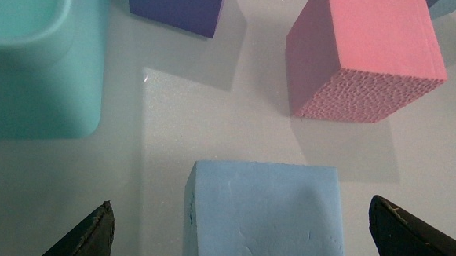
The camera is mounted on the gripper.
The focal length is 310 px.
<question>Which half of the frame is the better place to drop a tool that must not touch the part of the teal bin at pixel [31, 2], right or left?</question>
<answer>Right</answer>
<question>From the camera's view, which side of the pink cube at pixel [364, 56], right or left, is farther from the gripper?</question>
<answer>Right</answer>
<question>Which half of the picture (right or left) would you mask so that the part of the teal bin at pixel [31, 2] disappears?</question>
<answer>Left</answer>
